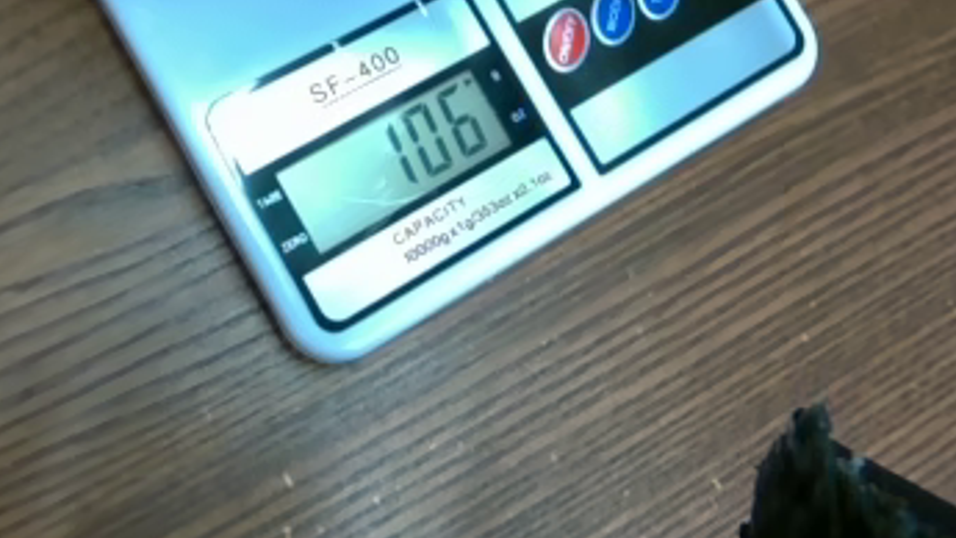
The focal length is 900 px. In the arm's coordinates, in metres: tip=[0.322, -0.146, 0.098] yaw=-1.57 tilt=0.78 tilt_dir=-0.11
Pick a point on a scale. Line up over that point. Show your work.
Scale: pixel (408, 151)
Spot straight below the gripper: (285, 462)
Offset right in the image: about 0.025 m
Offset up in the image: about 0.066 m
Image right, in the arm's axes = (cos(yaw), sin(yaw)) = (cos(-1.57), sin(-1.57)) = (0.001, -1.000)
Image up, in the arm's axes = (-sin(yaw), cos(yaw)) = (1.000, 0.001)
Move = offset right * image right + offset up * image up = 0.025 * (0.001, -1.000) + 0.066 * (1.000, 0.001) = (0.066, -0.025) m
Goal = tip + move = (0.322, -0.146) + (0.066, -0.025) = (0.388, -0.171) m
Length of the move = sqrt(0.066^2 + (-0.025)^2) = 0.071 m
Lined up before the move (within 0.02 m)? 0.071 >= 0.02, so no
